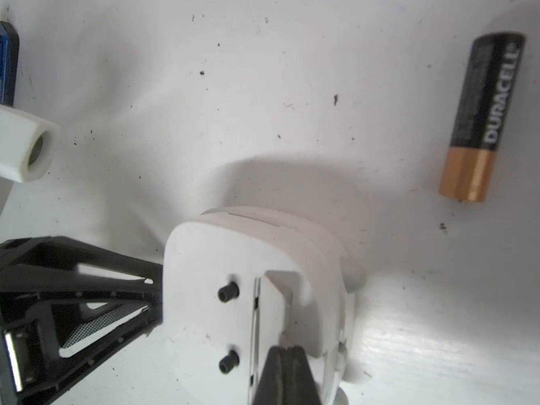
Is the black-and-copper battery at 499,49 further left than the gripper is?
no
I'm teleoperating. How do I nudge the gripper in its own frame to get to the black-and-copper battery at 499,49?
64mm to the right / 90mm up / 30mm forward
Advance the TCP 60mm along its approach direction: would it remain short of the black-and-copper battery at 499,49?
no
